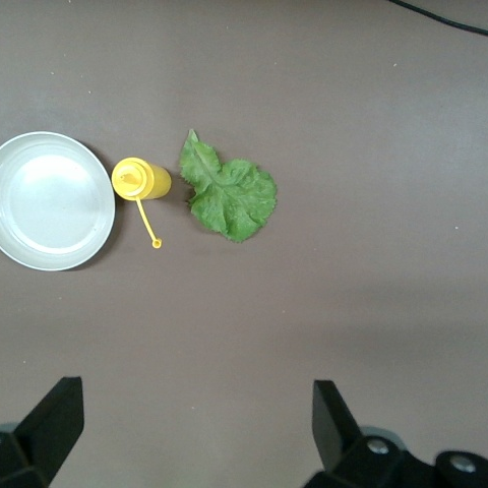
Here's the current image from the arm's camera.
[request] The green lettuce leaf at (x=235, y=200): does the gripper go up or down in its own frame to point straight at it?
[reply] Up.
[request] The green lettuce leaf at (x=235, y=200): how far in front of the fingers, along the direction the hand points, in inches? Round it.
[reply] Roughly 16 in.
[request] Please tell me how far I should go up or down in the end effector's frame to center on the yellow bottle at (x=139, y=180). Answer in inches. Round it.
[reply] 4 in up.
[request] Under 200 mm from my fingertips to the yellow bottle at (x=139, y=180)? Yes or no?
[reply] No.
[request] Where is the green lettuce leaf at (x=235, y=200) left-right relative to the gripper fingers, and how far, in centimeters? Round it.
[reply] 3 cm right.
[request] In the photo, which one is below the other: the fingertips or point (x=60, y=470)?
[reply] Point (x=60, y=470).
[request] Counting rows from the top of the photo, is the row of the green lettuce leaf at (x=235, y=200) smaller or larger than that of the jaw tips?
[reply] Smaller.
